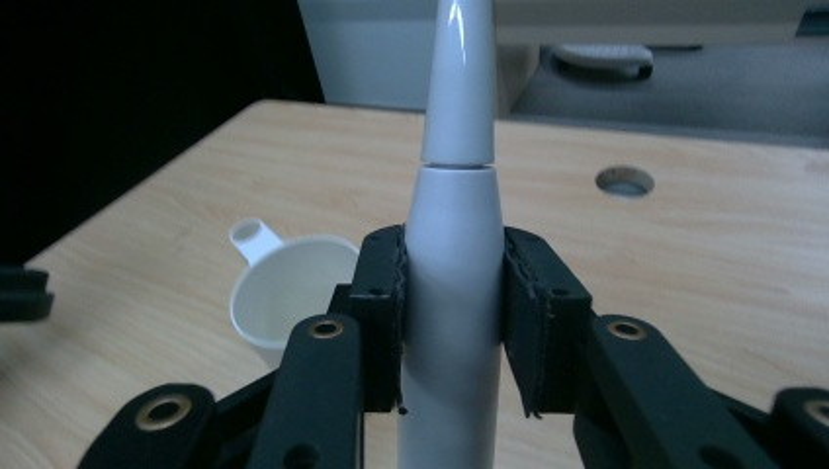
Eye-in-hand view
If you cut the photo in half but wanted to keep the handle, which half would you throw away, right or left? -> right
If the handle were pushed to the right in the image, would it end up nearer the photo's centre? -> yes
